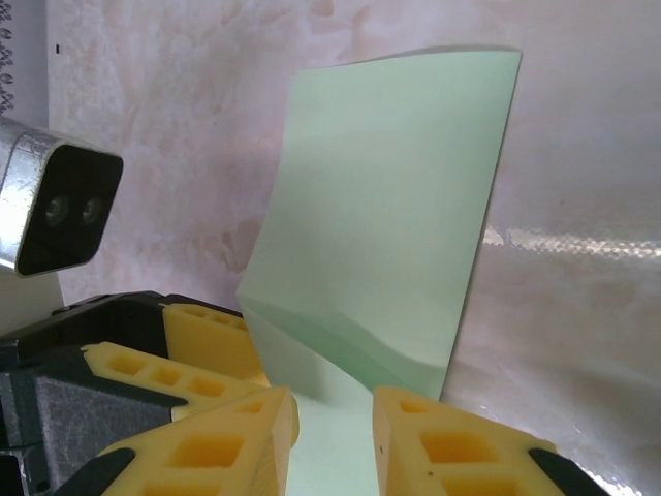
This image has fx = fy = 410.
For the spot at pixel [641, 241] versus the spot at pixel [163, 55], the deeper object is the spot at pixel [163, 55].
Comparing how far the spot at pixel [391, 410] and the spot at pixel [212, 111] are from the camera, the nearer is the spot at pixel [391, 410].
From where the picture was taken, the spot at pixel [133, 407] is about 10.1 cm away.
The range from the camera to the spot at pixel [634, 211] is 8.7 cm.
The spot at pixel [641, 241] and the spot at pixel [212, 111] are 19.8 cm apart.
